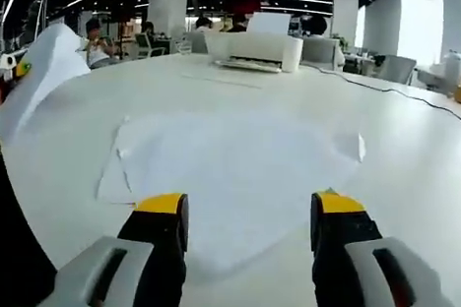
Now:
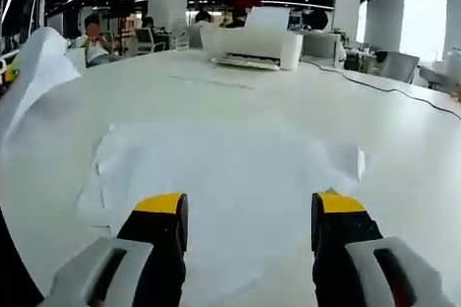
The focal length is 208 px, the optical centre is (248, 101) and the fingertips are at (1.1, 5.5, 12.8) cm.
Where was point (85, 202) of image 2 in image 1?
[106, 185]
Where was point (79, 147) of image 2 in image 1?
[93, 138]
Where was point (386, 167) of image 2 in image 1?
[384, 160]
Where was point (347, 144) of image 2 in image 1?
[347, 134]
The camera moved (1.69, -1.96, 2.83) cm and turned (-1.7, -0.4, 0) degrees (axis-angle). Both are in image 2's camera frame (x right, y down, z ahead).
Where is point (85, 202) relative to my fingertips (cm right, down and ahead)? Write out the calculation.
Match in image 1: (106, 185)
Lens distortion: too large to triangulate
Depth by eye ≈ 13.9 cm
Right of the camera ≈ -16.1 cm
Down from the camera ≈ 9.9 cm
Offset = (right, down, depth) − fingertips = (-16.1, 9.9, 13.9) − (1.1, 5.5, 12.8) = (-17.2, 4.4, 1.1) cm
Between the fingers? no
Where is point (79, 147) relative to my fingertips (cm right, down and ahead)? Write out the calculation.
Match in image 1: (93, 138)
Lens distortion: too large to triangulate
Depth by eye ≈ 21.9 cm
Right of the camera ≈ -24.2 cm
Down from the camera ≈ 6.5 cm
Offset = (right, down, depth) − fingertips = (-24.2, 6.5, 21.9) − (1.1, 5.5, 12.8) = (-25.3, 1.0, 9.1) cm
Between the fingers? no
